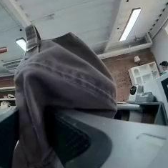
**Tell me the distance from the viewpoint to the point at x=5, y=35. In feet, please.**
6.5

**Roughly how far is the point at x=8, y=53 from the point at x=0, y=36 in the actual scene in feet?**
3.6

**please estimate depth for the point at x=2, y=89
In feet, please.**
11.9

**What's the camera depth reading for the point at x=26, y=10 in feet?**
5.0

